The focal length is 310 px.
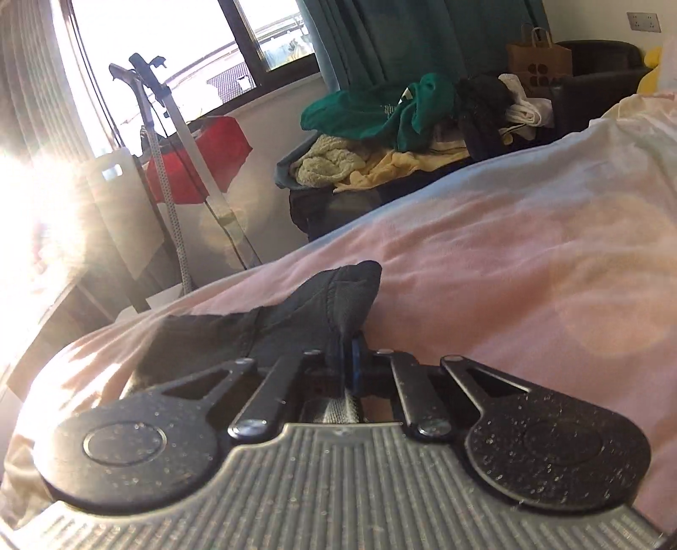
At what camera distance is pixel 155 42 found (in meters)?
1.111

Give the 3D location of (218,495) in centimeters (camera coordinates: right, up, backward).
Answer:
(-2.1, -3.8, -3.8)

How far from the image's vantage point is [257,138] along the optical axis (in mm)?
1310

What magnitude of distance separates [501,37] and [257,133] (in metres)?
1.300

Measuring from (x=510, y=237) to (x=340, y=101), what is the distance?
3.385ft

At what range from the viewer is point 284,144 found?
52.57 inches

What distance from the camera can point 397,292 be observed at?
0.758 ft

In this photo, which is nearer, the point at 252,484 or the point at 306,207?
the point at 252,484

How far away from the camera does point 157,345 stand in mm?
259

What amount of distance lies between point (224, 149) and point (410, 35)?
36.40 inches

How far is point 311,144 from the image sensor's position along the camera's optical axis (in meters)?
1.157

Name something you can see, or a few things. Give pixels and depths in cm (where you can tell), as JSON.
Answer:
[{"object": "pink sheet", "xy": [529, 262], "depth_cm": 20.3}, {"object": "paper bag", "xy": [538, 55], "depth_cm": 93.4}, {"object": "trouser leg", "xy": [334, 292]}]

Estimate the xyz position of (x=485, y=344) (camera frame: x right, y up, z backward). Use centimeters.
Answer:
(8.7, -5.0, -17.7)

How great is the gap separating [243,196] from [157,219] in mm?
543

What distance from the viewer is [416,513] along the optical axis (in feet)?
0.120

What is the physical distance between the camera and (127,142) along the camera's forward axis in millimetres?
1367

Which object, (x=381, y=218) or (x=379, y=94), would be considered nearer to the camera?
(x=381, y=218)

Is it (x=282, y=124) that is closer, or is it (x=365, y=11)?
(x=365, y=11)
